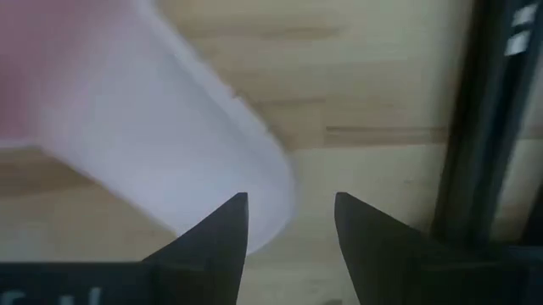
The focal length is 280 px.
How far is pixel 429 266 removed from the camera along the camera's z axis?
5.6cm

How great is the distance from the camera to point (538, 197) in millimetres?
148

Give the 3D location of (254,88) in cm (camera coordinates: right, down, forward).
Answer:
(-0.8, -3.4, 14.3)

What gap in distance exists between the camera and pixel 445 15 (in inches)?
4.85

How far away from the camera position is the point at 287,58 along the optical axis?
13.6 centimetres

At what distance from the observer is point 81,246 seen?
7.80 inches

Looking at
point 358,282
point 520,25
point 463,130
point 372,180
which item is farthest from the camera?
point 372,180

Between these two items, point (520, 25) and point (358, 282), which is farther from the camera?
point (520, 25)

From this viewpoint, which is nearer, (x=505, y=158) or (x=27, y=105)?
(x=505, y=158)

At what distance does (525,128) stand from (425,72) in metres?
0.058

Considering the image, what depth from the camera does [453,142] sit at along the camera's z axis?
0.145m

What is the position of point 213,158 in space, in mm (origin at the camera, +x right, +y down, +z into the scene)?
(-33, 2, 162)

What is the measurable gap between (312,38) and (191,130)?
80 millimetres

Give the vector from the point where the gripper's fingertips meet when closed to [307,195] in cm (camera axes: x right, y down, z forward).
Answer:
(1.3, 0.6, 5.7)

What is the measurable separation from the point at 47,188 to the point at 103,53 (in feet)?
0.338

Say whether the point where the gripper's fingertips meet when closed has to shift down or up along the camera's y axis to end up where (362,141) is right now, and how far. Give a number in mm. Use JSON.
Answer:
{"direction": "up", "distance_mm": 25}

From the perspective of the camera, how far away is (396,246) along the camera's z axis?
0.217 feet

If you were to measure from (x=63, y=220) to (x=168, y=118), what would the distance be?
115mm

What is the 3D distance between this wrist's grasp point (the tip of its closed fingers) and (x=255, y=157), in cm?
5.5

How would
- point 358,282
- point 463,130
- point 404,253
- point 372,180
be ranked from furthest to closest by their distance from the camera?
point 372,180 > point 463,130 > point 358,282 > point 404,253

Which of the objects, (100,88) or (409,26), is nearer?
(409,26)

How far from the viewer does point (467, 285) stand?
0.046m

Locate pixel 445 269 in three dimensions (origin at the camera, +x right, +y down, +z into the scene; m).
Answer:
(0.033, 0.022, 0.051)

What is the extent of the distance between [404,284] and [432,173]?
0.369 ft

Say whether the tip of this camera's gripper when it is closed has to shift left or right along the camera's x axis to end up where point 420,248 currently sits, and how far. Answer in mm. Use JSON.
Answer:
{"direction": "right", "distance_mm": 25}

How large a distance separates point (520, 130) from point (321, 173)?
3.99 inches

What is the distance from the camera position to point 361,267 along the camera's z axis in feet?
0.274
